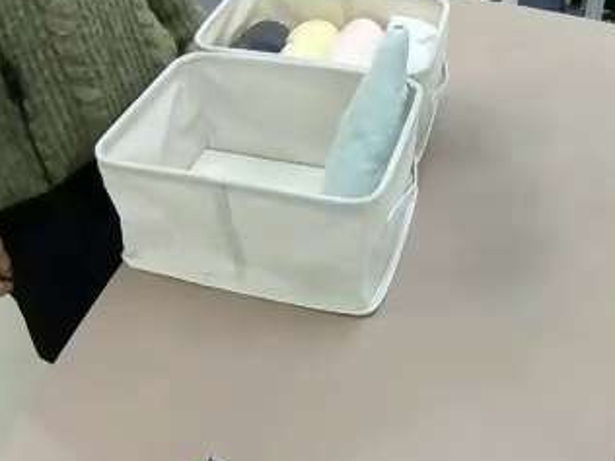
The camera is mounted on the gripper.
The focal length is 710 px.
estimated depth of point column 152, row 228 (cm): 67.8
estimated depth of the pale teal cone towel at column 370, row 115 (cm): 66.5
estimated depth of point column 98, row 39 (cm): 74.0
estimated depth of point column 417, row 259 (cm): 72.1
estimated depth of point column 468, row 102 (cm): 93.6
estimated depth of point column 248, row 356 (cm): 64.0
